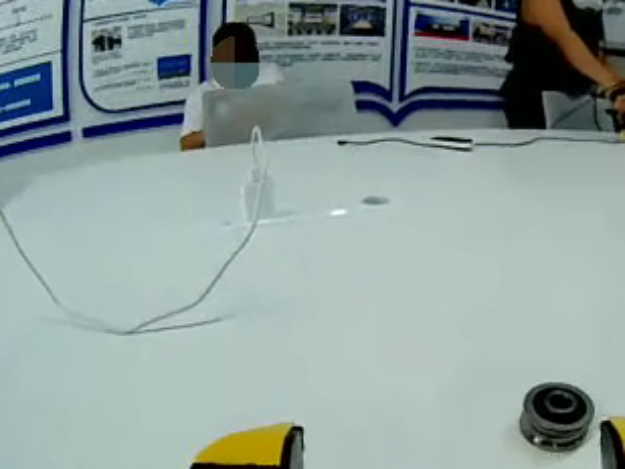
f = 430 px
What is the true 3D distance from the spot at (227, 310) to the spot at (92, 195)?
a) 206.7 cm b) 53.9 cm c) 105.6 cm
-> b
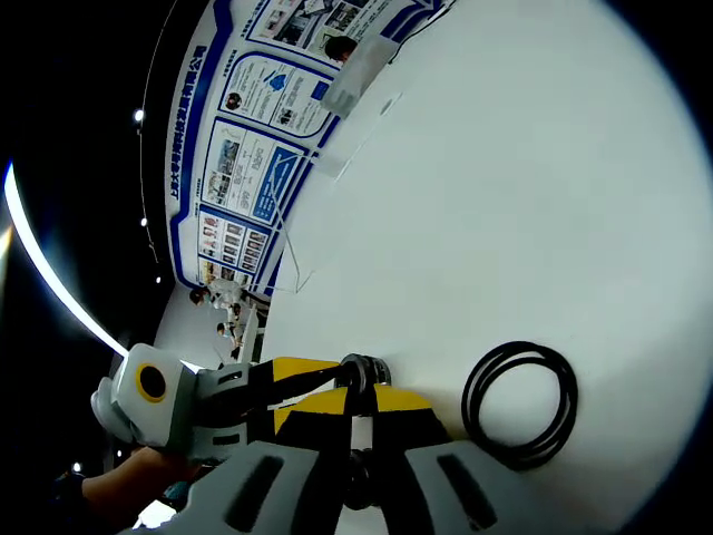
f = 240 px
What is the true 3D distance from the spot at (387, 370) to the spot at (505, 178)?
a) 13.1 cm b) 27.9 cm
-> a
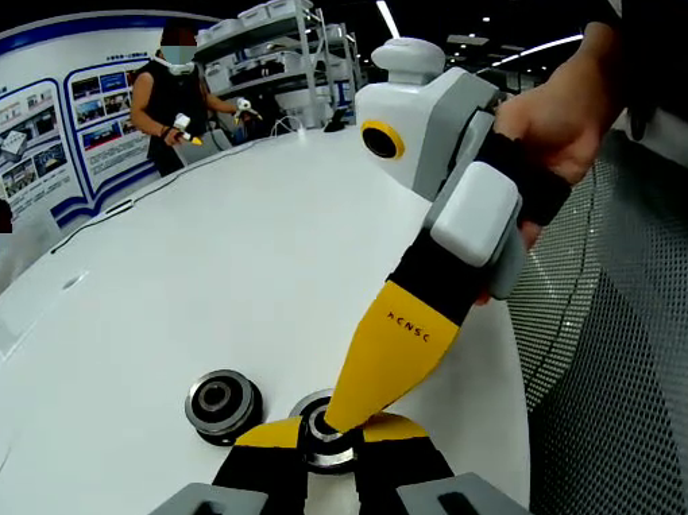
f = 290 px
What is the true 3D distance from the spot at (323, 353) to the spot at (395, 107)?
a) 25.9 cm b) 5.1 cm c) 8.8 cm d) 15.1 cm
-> d
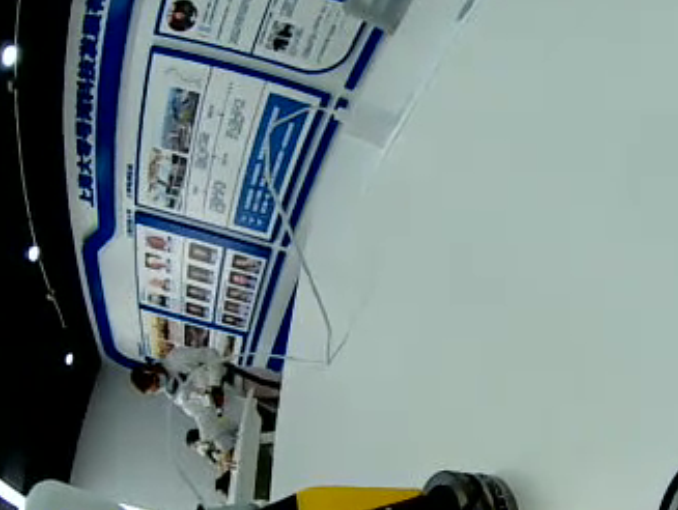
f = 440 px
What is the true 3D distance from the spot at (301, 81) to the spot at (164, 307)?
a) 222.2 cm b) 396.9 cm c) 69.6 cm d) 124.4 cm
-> a
